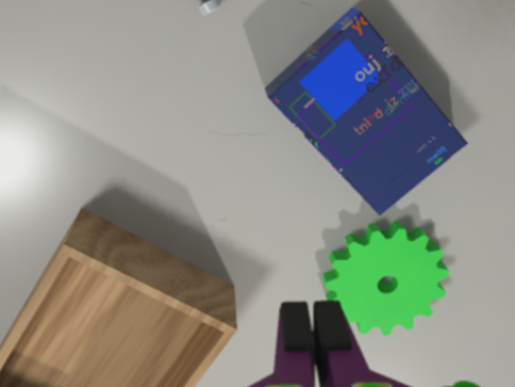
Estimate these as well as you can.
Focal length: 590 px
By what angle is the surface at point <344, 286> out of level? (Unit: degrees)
Approximately 0 deg.
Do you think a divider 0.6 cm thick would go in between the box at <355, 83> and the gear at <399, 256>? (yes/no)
Yes.
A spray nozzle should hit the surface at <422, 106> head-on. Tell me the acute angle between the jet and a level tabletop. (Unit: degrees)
Approximately 90 deg.
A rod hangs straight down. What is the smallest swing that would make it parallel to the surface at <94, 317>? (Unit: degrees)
Approximately 90 deg.
